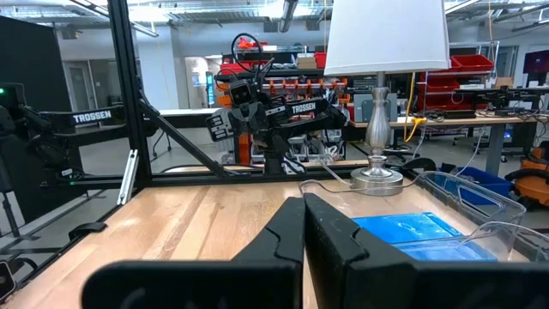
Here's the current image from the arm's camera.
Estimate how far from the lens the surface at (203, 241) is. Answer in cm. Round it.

It's roughly 48 cm from the lens.

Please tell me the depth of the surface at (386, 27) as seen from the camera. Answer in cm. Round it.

It's about 56 cm away.

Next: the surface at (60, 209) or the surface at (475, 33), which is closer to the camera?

The surface at (60, 209) is closest.

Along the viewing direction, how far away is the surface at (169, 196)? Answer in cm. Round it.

Around 68 cm.

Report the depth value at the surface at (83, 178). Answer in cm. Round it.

The camera is 79 cm from the surface at (83, 178).

